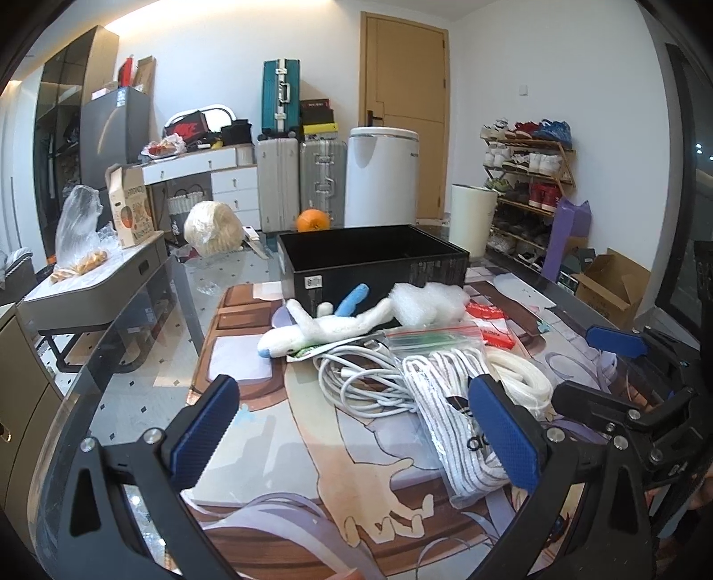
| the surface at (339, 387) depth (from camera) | 19 centimeters |
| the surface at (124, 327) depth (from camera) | 26 centimeters |
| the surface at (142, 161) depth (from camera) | 141 centimeters |
